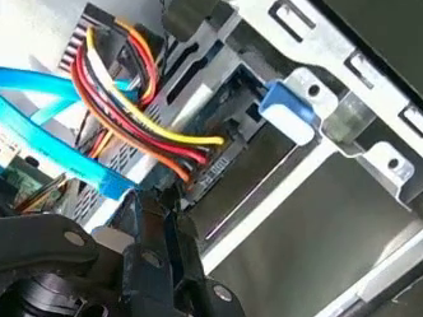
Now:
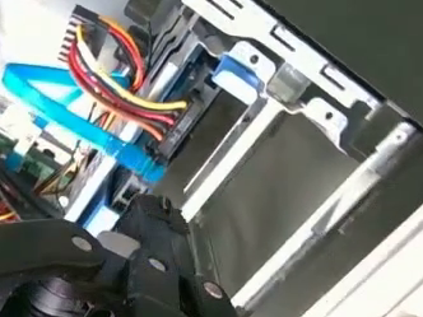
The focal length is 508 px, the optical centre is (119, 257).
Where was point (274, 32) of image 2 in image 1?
[350, 62]
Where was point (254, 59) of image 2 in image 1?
[313, 90]
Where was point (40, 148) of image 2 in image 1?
[23, 156]
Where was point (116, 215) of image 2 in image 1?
hidden
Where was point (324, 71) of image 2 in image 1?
[403, 114]
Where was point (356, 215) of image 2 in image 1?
[415, 283]
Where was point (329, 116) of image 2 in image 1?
[393, 164]
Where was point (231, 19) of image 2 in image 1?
[297, 41]
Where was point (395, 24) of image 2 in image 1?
out of view
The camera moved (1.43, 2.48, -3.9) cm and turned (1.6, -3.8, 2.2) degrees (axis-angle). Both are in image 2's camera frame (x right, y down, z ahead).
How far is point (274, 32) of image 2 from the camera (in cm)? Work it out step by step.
Same point in image 1: (350, 62)
Lens distortion: small
Without the rotation = (350, 62) rotated by (-1.6, 3.8, -2.2) degrees = (382, 63)
Shift in x = 382 - 274 = 108 px
Pixels from centre = 382 - 119 = 263 px
Depth = (focal length * move right - pixels from centre * move ahead) / shift = (508 * 1.43 - 263 * (-3.9)) / 108 = (726.44 - (-1025.7)) / 108 = 1752.14 / 108 = 16.2 cm
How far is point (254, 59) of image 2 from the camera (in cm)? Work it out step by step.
Same point in image 1: (313, 90)
Lens distortion: small
Without the rotation = (313, 90) rotated by (-1.6, 3.8, -2.2) degrees = (344, 93)
Shift in x = 344 - 254 = 90 px
Pixels from centre = 344 - 119 = 225 px
Depth = (focal length * move right - pixels from centre * move ahead) / shift = (508 * 1.43 - 225 * (-3.9)) / 90 = (726.44 - (-877.5)) / 90 = 1603.94 / 90 = 17.8 cm
